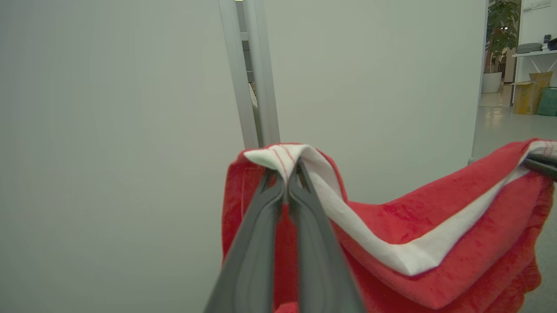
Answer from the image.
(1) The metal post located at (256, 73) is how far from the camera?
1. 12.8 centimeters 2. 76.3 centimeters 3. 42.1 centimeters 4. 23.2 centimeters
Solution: 3
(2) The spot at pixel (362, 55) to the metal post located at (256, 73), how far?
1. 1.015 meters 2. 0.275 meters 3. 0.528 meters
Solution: 2
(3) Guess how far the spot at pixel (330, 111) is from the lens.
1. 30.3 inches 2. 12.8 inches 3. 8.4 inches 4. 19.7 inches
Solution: 4
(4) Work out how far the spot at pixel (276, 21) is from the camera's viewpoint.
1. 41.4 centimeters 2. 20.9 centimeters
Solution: 1
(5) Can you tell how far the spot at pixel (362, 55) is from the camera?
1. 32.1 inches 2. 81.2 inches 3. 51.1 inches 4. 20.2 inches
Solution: 4
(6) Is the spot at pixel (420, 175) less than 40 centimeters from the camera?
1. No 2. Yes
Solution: 1
